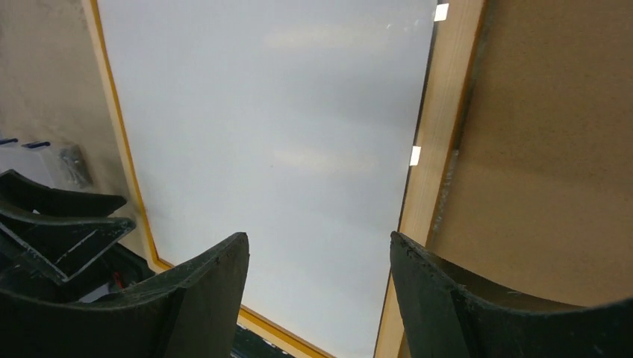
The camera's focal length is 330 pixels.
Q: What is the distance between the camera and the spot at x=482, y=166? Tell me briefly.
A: The depth of the spot at x=482, y=166 is 0.183 metres.
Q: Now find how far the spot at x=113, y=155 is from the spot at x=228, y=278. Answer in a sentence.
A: The direct distance between the spot at x=228, y=278 and the spot at x=113, y=155 works out to 0.377 metres.
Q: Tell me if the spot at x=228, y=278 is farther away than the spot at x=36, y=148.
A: No.
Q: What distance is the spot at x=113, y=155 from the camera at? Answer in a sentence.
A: The spot at x=113, y=155 lies at roughly 0.404 metres from the camera.
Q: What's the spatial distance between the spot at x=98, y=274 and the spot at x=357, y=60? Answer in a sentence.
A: The vector from the spot at x=98, y=274 to the spot at x=357, y=60 has a length of 0.543 metres.
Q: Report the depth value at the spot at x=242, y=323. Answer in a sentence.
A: The range from the camera to the spot at x=242, y=323 is 0.382 metres.
